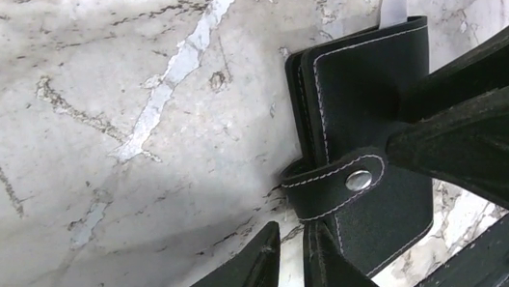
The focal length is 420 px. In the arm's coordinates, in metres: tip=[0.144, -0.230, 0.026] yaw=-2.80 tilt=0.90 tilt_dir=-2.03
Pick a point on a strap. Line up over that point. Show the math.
Strap: at (324, 187)
Spot straight below the gripper: (259, 215)
Error right in the picture ~ 0.011 m
Error up in the picture ~ 0.015 m
Picture right, in the arm's axes = (cos(yaw), sin(yaw)) = (cos(-2.80), sin(-2.80)) = (-0.942, -0.335)
Picture up, in the arm's axes = (-sin(yaw), cos(yaw)) = (0.335, -0.942)
Move = error right * picture right + error up * picture up = 0.011 * (-0.942, -0.335) + 0.015 * (0.335, -0.942) = (-0.005, -0.018) m
Target = tip + move = (0.144, -0.230) + (-0.005, -0.018) = (0.139, -0.248) m
Distance to move = sqrt((-0.005)**2 + (-0.018)**2) = 0.019 m
Lined up before moving (within 0.02 m)? 0.019 < 0.02, so yes
